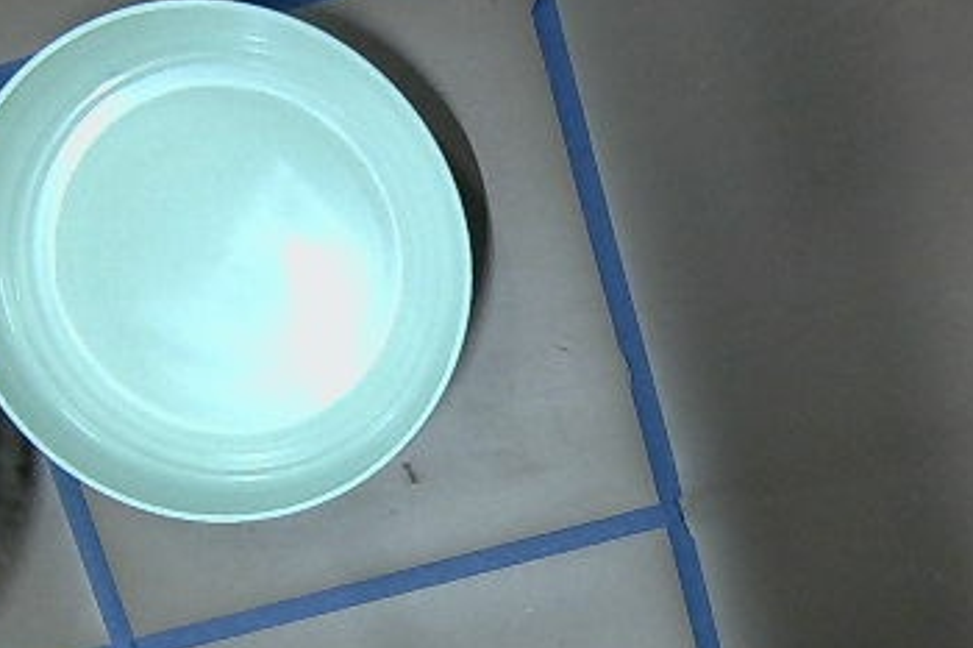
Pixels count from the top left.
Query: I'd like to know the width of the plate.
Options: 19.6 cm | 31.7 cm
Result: 19.6 cm
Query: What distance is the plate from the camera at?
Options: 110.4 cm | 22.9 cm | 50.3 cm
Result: 50.3 cm
